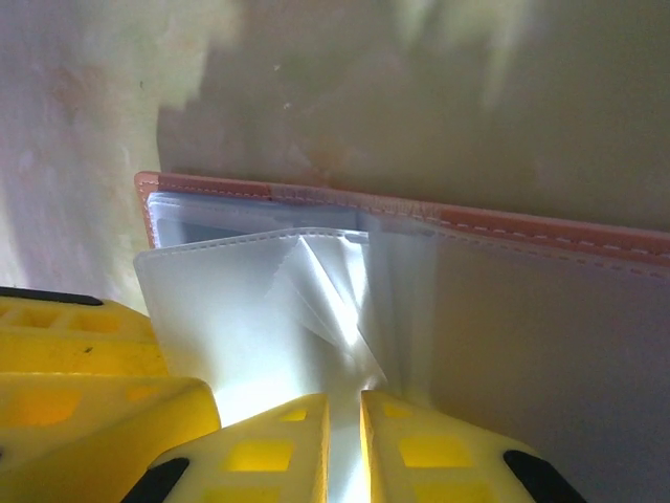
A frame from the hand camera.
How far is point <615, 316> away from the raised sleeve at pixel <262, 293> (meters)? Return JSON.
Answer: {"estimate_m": 0.069}
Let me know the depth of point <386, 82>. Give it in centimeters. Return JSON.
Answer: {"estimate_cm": 7.3}
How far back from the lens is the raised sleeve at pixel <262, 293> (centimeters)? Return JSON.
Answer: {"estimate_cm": 9.6}
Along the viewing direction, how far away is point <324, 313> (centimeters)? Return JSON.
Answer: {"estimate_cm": 9.2}
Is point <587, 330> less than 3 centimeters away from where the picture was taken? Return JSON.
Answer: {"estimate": false}
